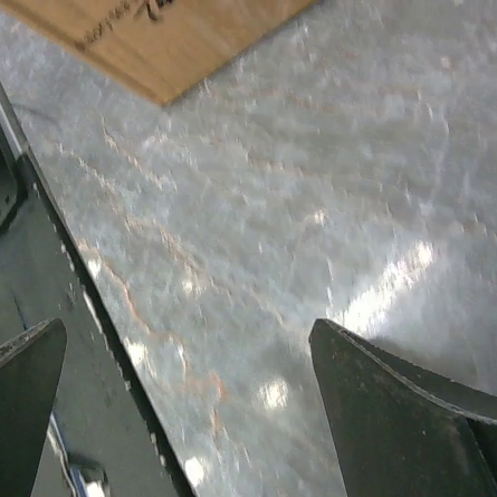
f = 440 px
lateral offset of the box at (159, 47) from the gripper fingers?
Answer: 1.4 cm left
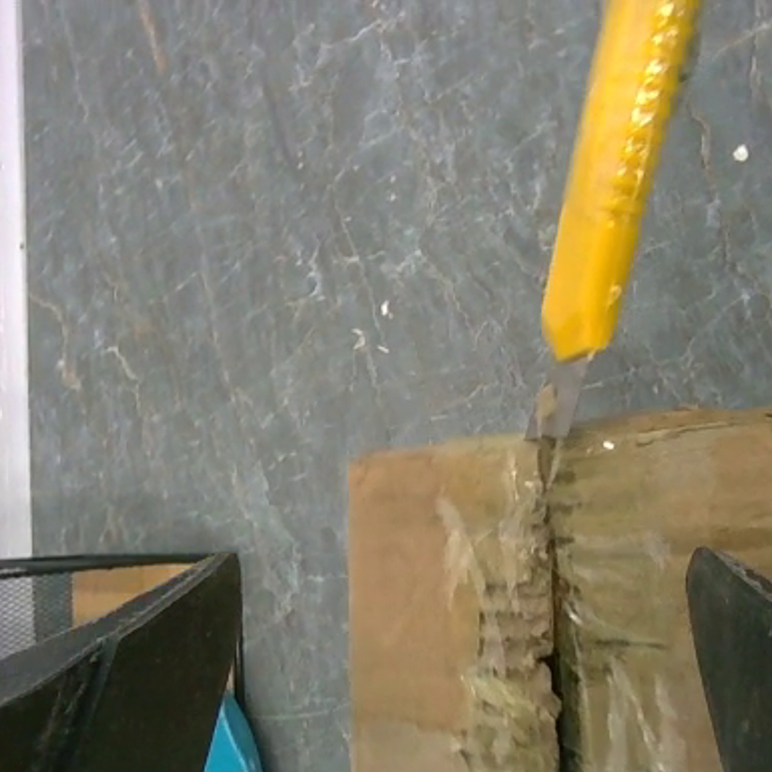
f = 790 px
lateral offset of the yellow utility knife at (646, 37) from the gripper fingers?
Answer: 3.0 cm right
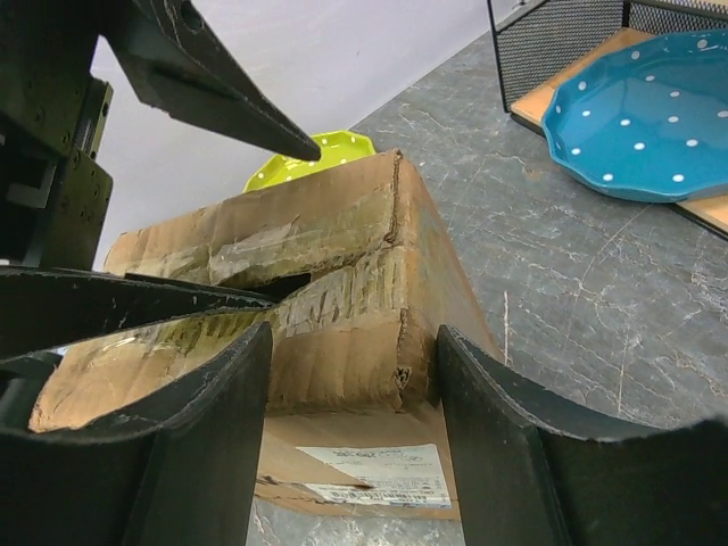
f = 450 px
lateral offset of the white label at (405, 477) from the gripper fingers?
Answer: 2.1 cm right
